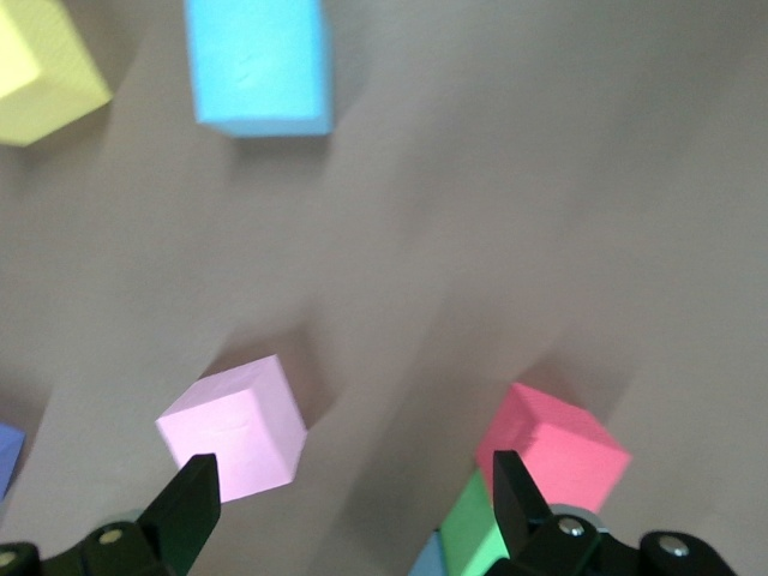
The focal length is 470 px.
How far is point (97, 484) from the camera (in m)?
0.334
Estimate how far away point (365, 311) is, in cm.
30.7
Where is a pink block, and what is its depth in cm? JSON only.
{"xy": [235, 426], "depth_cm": 26.1}
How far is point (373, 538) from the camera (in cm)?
34.3
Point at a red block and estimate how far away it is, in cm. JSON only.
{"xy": [551, 450], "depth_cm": 26.1}
